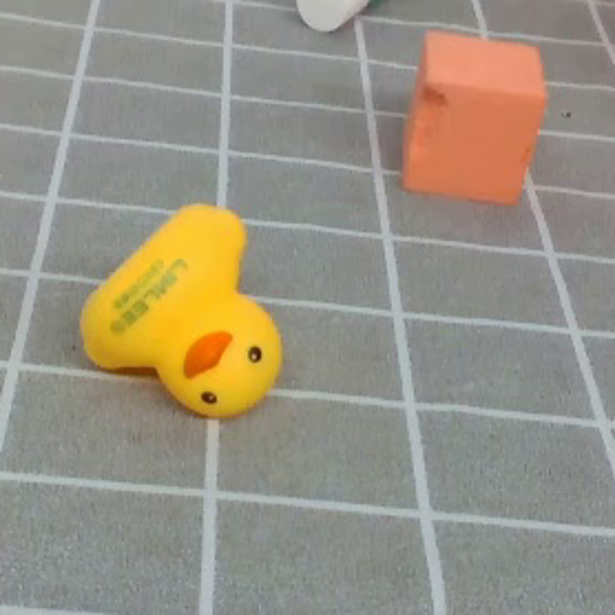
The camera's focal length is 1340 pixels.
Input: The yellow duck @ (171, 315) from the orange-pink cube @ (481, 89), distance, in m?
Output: 0.142 metres.
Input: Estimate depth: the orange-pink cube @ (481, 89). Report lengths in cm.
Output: 39.2 centimetres.
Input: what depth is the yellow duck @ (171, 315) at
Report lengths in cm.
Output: 30.8 centimetres.
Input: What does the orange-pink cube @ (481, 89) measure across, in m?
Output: 0.038 metres.
